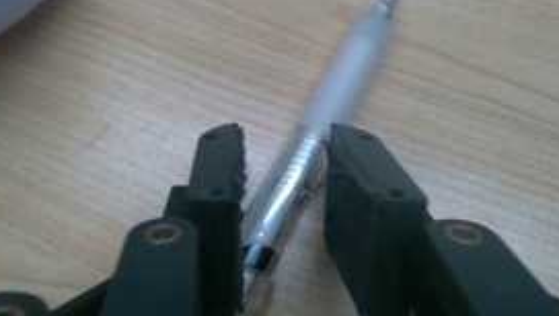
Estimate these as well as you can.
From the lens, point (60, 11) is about 127 millimetres away.
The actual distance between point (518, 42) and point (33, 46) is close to 141 millimetres.
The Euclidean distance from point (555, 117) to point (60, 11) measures 144 millimetres.
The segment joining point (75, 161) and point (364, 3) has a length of 95 millimetres.
